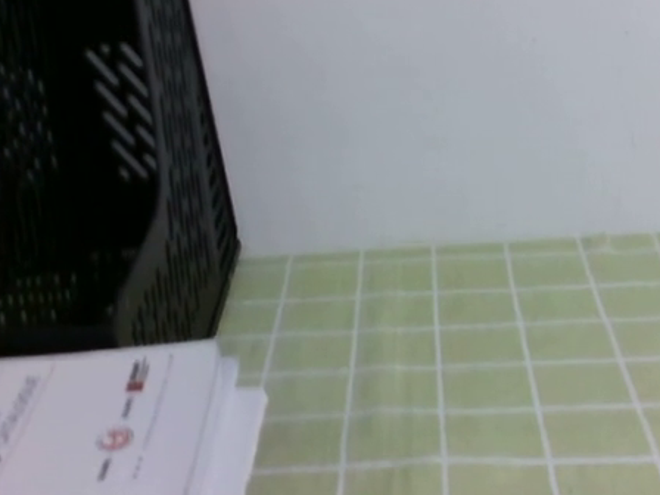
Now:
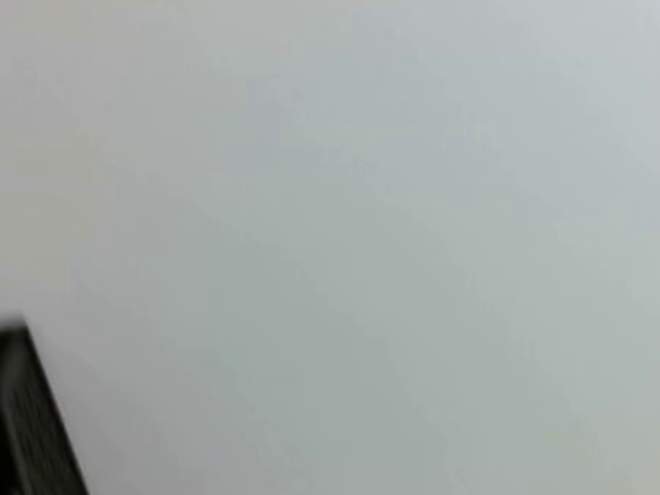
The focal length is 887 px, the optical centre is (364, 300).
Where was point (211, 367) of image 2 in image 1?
out of view
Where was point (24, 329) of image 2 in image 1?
out of view
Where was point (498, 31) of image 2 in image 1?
out of view
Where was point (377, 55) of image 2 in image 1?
out of view
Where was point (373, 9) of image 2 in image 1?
out of view
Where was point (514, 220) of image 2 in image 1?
out of view
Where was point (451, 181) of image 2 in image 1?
out of view
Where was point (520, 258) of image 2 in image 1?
out of view
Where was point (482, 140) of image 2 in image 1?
out of view
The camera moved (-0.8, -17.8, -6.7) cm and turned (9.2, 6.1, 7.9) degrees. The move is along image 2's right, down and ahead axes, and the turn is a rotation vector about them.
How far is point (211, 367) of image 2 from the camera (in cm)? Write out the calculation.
In image 1: out of view, so can't triangulate
Estimated depth: about 55.8 cm
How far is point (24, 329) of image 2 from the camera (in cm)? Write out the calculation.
In image 1: out of view, so can't triangulate
Estimated depth: about 54.1 cm
